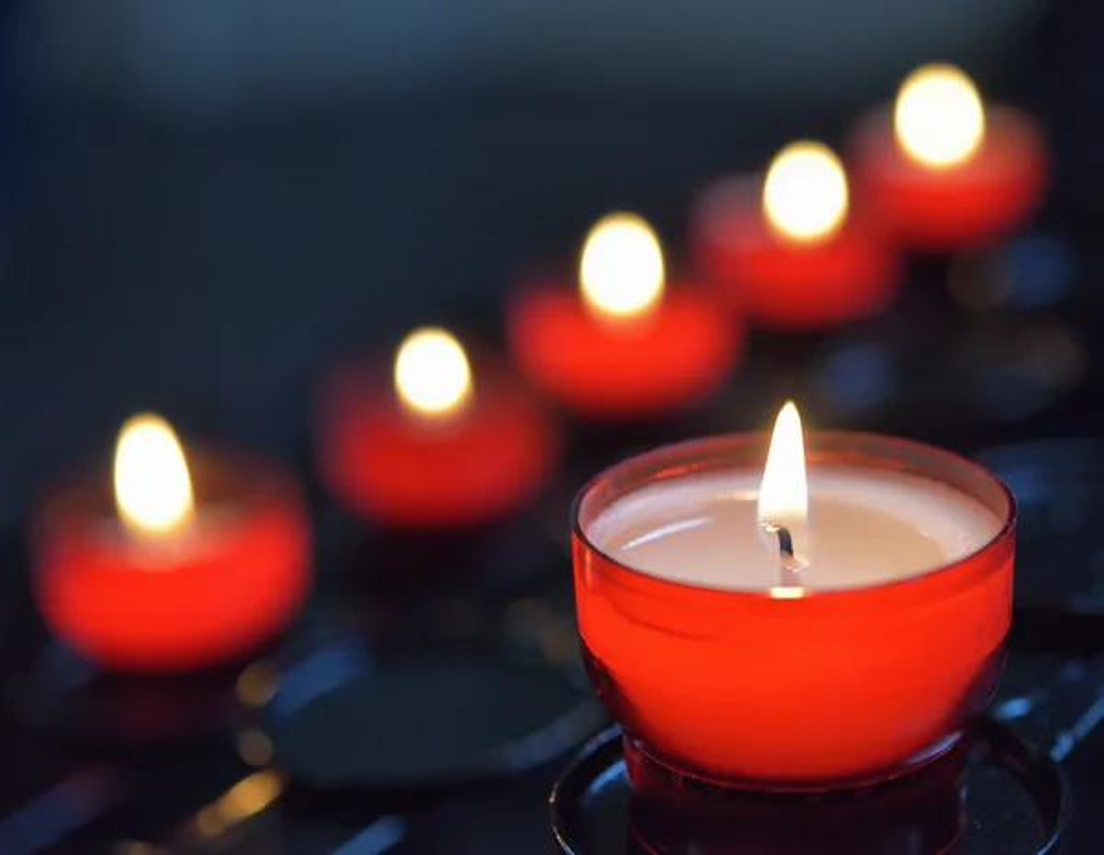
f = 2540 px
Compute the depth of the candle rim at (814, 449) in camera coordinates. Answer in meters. The camera is 0.372 m from the candle rim at (814, 449).
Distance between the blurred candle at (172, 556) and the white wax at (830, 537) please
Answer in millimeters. ~199 mm
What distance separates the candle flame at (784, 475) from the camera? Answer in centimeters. It's 34.3 cm away.
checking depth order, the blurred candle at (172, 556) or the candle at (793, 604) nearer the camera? The candle is nearer.
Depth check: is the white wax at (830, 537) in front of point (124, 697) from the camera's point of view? yes
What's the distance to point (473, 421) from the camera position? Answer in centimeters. 55.5 cm, roughly.
